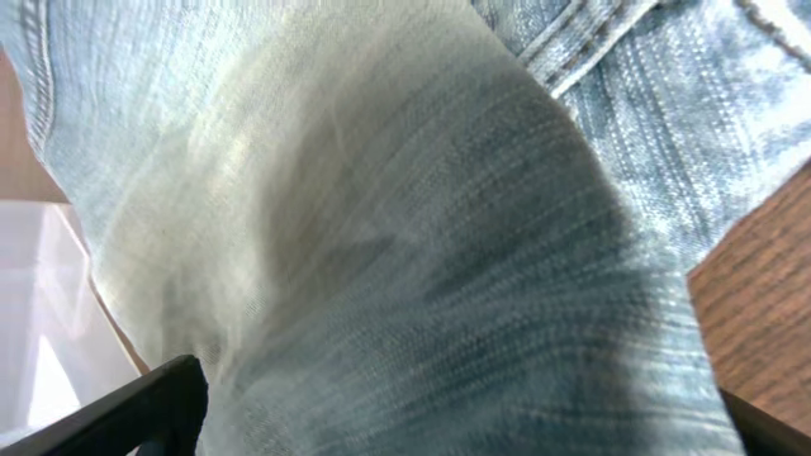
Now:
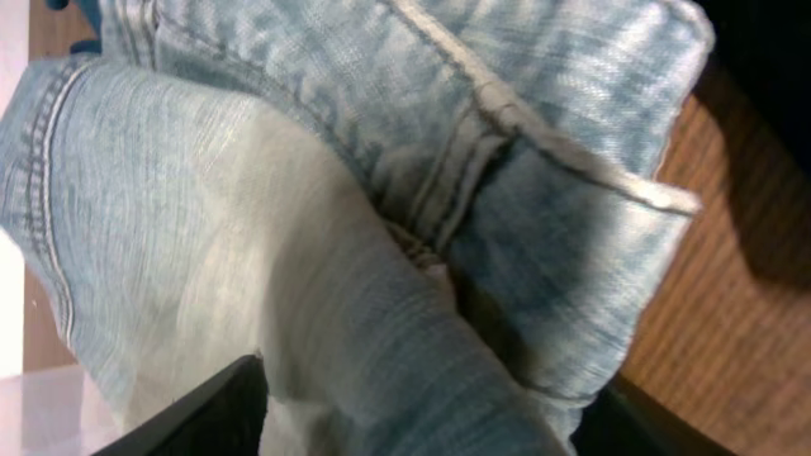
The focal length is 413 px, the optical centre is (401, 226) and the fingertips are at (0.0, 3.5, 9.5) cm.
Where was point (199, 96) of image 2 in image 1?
out of view
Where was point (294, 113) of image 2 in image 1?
out of view
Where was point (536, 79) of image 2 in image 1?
out of view
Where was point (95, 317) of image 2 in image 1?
[80, 127]
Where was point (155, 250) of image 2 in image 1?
[169, 60]
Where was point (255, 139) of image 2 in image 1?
out of view
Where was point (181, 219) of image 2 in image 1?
[210, 28]
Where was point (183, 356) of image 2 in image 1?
[188, 184]
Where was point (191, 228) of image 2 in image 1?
[222, 42]
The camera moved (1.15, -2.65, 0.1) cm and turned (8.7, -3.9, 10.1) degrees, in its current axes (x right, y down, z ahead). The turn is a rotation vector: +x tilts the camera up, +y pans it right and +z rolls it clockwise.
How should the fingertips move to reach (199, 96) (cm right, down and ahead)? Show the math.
Same point in image 1: out of view, so can't triangulate
Estimated depth ≈ 10.9 cm
Right of the camera = (x - centre x) * depth / focal length = (199 - 401) * 10.9 / 413 = -5.3 cm
Down from the camera = (y - centre y) * depth / focal length = (96 - 226) * 10.9 / 413 = -3.4 cm
Offset = (right, down, depth) - fingertips = (-5.3, -3.4, 10.9) - (0.0, 3.5, 9.5) = (-5.3, -6.9, 1.4) cm
Would closing now pinch that exact spot? no
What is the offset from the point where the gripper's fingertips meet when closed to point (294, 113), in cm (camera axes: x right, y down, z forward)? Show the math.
Same point in image 1: out of view, so can't triangulate
Estimated depth ≈ 10.2 cm
Right of the camera = (x - centre x) * depth / focal length = (294 - 401) * 10.2 / 413 = -2.6 cm
Down from the camera = (y - centre y) * depth / focal length = (113 - 226) * 10.2 / 413 = -2.8 cm
Offset = (right, down, depth) - fingertips = (-2.6, -2.8, 10.2) - (0.0, 3.5, 9.5) = (-2.6, -6.3, 0.7) cm
Would closing now pinch that exact spot? no
